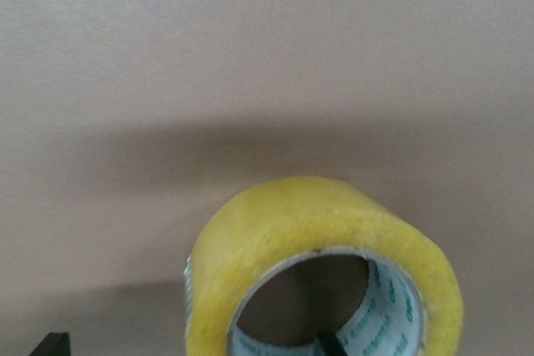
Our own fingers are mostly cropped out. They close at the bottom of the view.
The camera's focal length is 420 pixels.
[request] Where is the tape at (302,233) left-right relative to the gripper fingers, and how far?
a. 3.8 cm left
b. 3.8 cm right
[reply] b. 3.8 cm right
